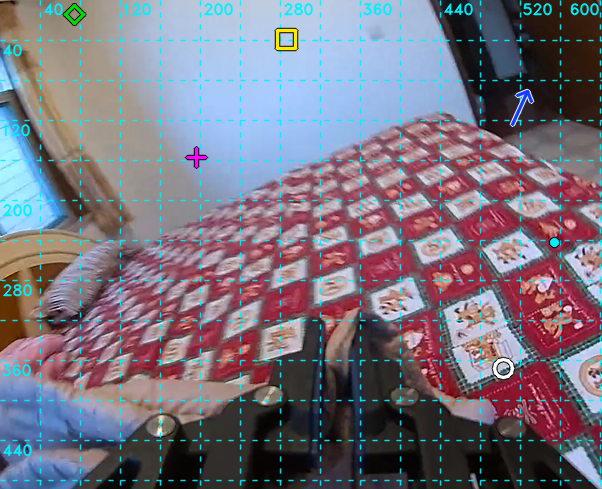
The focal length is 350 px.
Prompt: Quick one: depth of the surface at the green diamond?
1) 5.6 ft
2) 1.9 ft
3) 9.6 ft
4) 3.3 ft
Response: 1

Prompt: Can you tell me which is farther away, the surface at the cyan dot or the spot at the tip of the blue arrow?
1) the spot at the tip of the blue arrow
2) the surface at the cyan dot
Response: 1

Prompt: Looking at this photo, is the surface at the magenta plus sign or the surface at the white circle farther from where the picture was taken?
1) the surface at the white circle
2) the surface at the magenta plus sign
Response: 2

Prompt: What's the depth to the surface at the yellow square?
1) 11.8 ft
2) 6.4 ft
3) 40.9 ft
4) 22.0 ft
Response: 2

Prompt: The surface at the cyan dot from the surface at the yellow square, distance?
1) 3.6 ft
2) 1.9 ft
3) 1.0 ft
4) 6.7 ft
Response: 4

